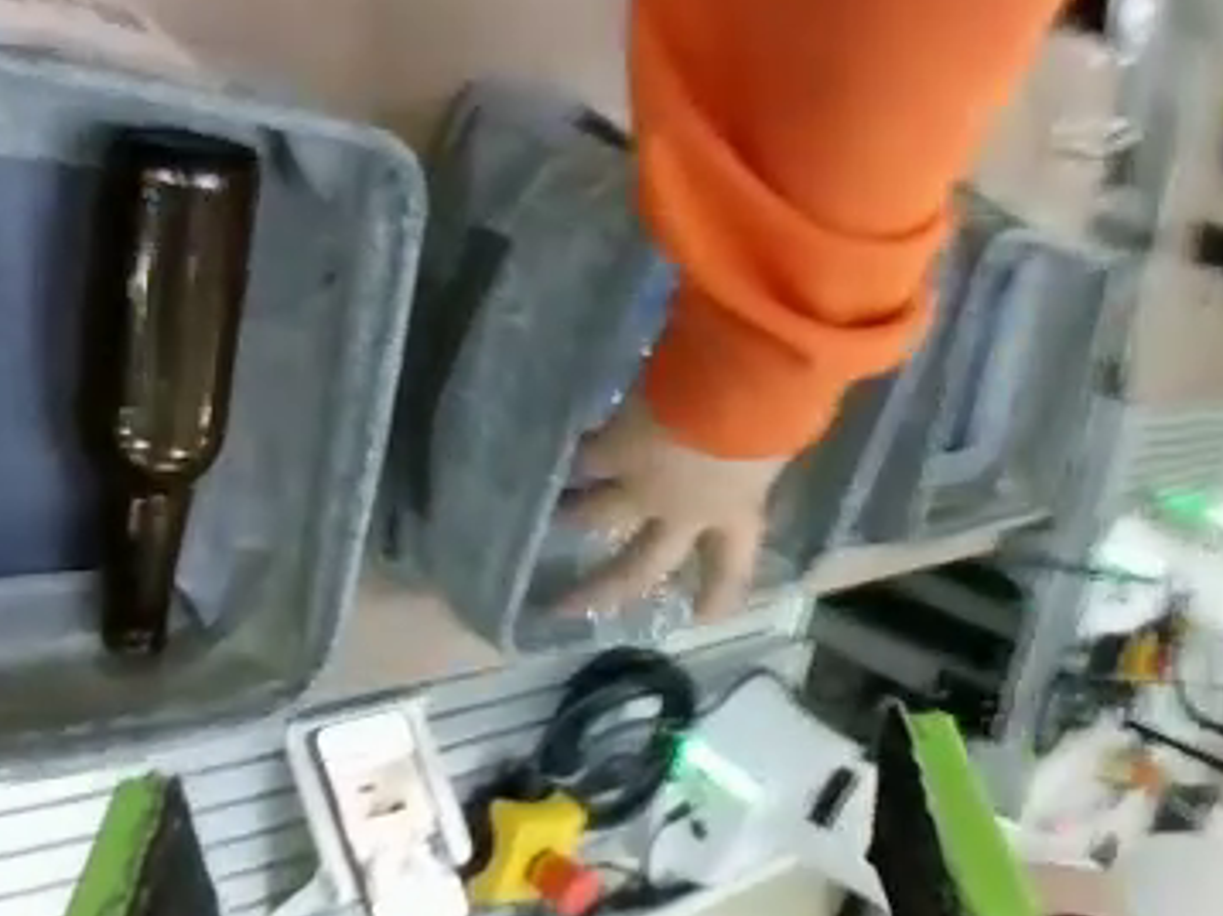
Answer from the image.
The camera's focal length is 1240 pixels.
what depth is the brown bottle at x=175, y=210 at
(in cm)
38.9 centimetres.
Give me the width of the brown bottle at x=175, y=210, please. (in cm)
5.1 centimetres.
